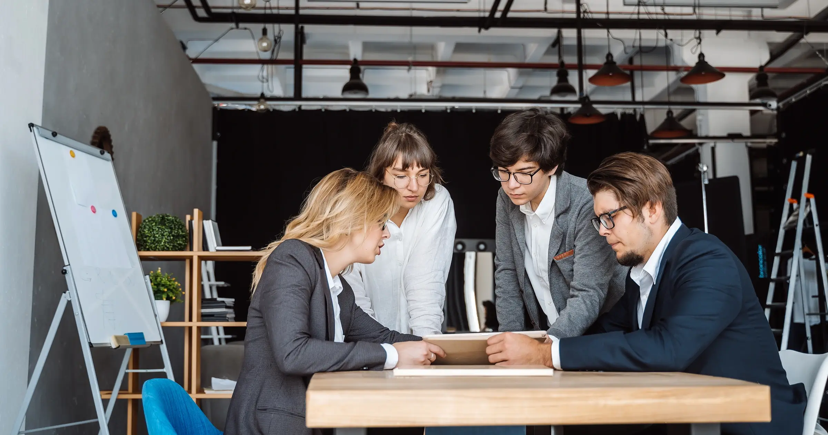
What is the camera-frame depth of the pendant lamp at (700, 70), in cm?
582.8
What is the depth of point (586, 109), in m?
6.377
